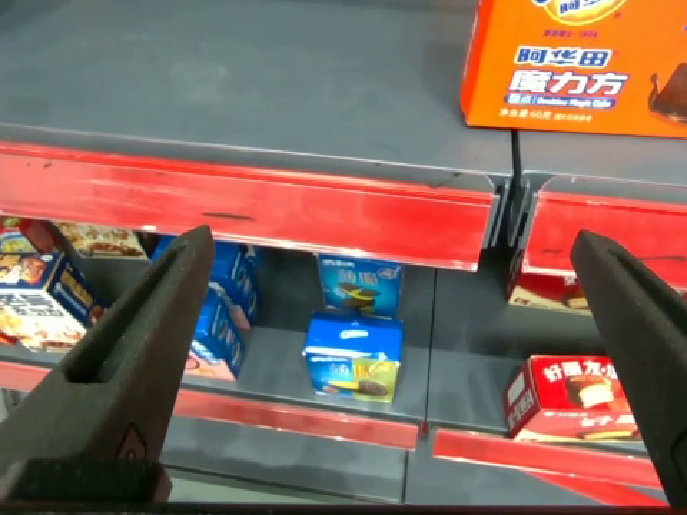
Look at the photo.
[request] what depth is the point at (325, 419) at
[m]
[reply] It's 0.581m away.
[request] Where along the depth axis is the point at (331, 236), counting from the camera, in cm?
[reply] That's 24.2cm.
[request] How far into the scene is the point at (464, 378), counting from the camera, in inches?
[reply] 24.0in or so.
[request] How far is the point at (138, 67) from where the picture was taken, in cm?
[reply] Looks like 27.2cm.
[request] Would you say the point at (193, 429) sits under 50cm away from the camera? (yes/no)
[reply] no
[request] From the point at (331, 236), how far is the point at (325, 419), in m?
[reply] Looks like 0.400m.
